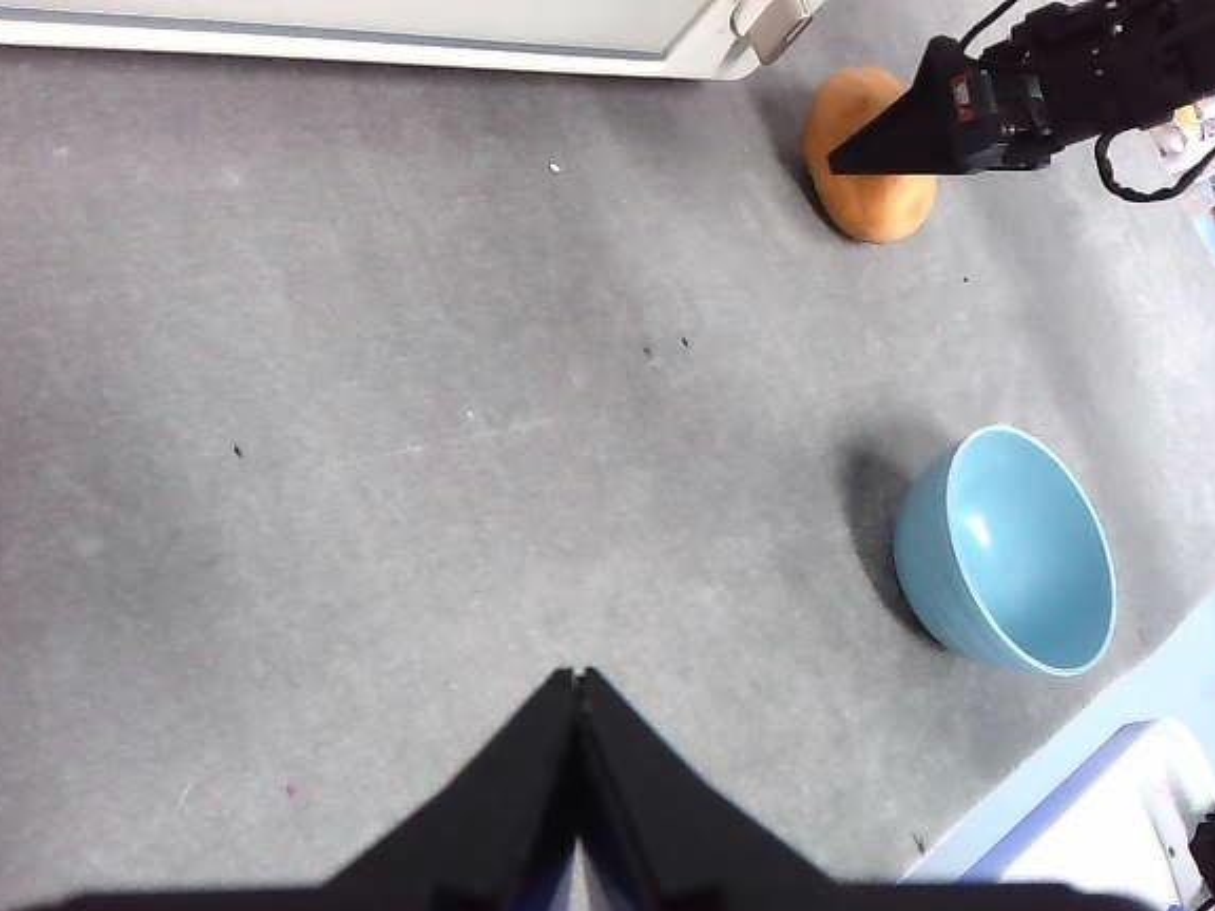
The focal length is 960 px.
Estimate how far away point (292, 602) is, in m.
0.313
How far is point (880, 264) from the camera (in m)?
0.553
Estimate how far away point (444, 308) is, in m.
0.381
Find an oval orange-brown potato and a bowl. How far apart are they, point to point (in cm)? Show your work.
Oval orange-brown potato: pixel (876, 209), depth ≈ 51.3 cm
Bowl: pixel (1003, 553), depth ≈ 50.5 cm
Offset in the image plane ≈ 19.4 cm
Depth offset = 51.3 - 50.5 = 0.8 cm
Straight-line distance = √(offset in the image plane² + depth offset²) = √(19.4² + 0.8²) = 19.4 cm
